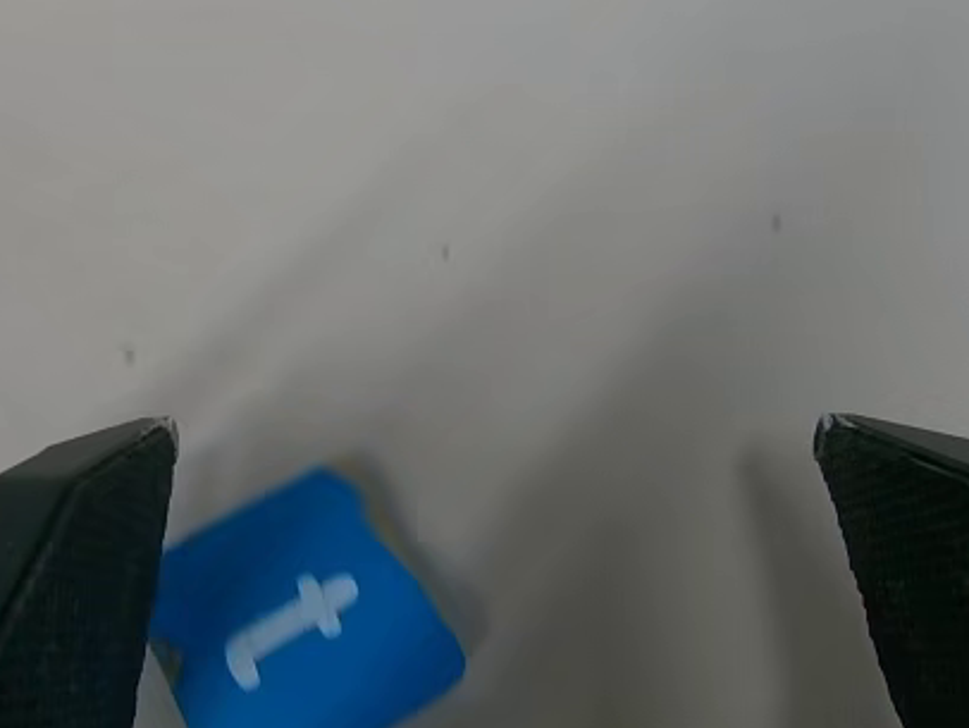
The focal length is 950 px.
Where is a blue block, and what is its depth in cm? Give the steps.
Position in the image: (304, 638)
Edges: (178, 700), (402, 563)
Size in pixels = sqrt((402 - 178)**2 + (700 - 563)**2) = 263 px
True size ~ 2.9 cm
Depth = focal length * true size / size in pixels = 950 * 2.9 / 263 = 10.5 cm
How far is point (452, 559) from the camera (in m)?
0.114
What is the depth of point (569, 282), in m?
0.135
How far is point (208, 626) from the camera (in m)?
0.106
